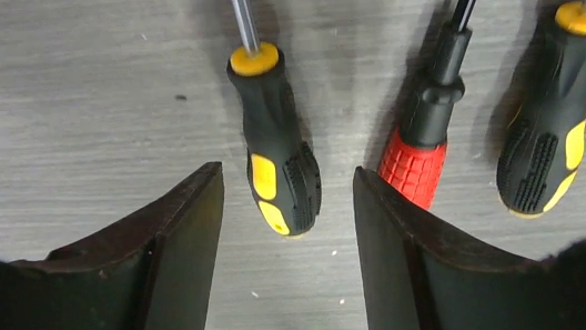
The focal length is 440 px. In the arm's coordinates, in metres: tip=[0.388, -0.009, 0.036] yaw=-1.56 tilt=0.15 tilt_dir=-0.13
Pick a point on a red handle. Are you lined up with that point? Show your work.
Red handle: at (412, 170)
Where the gripper would land: (286, 172)
Error right in the picture: about 0.045 m
Error up in the picture: about -0.002 m
Picture right, in the arm's axes = (cos(yaw), sin(yaw)) = (cos(-1.56), sin(-1.56)) = (0.011, -1.000)
Picture up, in the arm's axes = (-sin(yaw), cos(yaw)) = (1.000, 0.011)
Move = error right * picture right + error up * picture up = 0.045 * (0.011, -1.000) + (-0.002) * (1.000, 0.011) = (-0.002, -0.045) m
Target = tip + move = (0.388, -0.009) + (-0.002, -0.045) = (0.386, -0.054) m
Length of the move = sqrt((-0.002)^2 + (-0.045)^2) = 0.045 m
Lined up (within 0.02 m)? 0.045 >= 0.02, so no
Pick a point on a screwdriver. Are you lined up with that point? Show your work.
Screwdriver: at (282, 166)
Where the gripper would land: (286, 172)
Error right in the picture: about -0.001 m
Error up in the picture: about 0.003 m
Picture right, in the arm's axes = (cos(yaw), sin(yaw)) = (cos(-1.56), sin(-1.56)) = (0.011, -1.000)
Picture up, in the arm's axes = (-sin(yaw), cos(yaw)) = (1.000, 0.011)
Move = error right * picture right + error up * picture up = -0.001 * (0.011, -1.000) + 0.003 * (1.000, 0.011) = (0.003, 0.001) m
Target = tip + move = (0.388, -0.009) + (0.003, 0.001) = (0.391, -0.008) m
Length of the move = sqrt(0.003^2 + 0.001^2) = 0.003 m
Lined up (within 0.02 m)? 0.003 < 0.02, so yes
